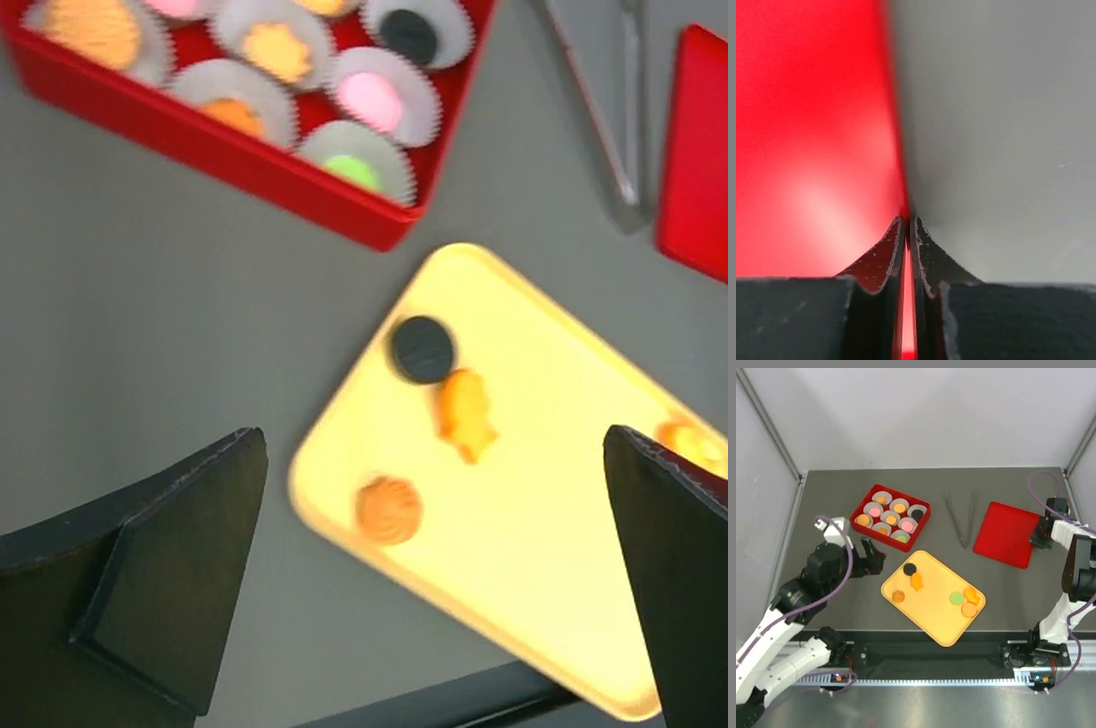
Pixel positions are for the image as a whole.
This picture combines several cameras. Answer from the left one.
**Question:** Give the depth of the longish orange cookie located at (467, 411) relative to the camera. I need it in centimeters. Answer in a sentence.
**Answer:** The longish orange cookie located at (467, 411) is at a depth of 38.8 cm.

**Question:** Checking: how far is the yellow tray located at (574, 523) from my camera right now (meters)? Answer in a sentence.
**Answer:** In camera coordinates, the yellow tray located at (574, 523) has a depth of 0.419 m.

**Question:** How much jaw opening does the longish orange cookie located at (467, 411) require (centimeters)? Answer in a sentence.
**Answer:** A gripper closing on the longish orange cookie located at (467, 411) needs an opening of about 3.5 cm.

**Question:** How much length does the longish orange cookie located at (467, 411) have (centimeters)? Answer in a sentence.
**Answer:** The maximum extent of the longish orange cookie located at (467, 411) is roughly 6.1 cm.

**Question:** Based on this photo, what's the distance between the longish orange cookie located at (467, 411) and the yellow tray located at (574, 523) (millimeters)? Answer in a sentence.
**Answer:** Between the longish orange cookie located at (467, 411) and the yellow tray located at (574, 523), the distance is 117 mm.

